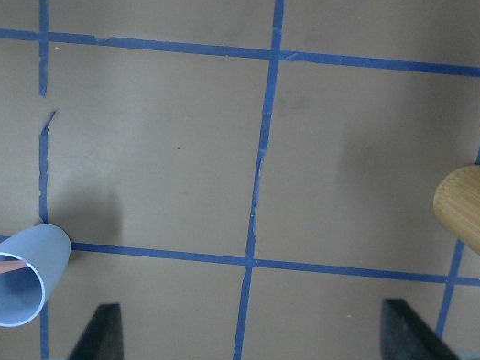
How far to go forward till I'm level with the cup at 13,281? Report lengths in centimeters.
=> I'd say 29.1 cm.
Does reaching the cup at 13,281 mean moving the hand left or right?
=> Hmm, left.
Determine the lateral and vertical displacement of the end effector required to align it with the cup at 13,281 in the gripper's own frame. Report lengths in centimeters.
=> It's 23.4 cm left and 10.5 cm down.
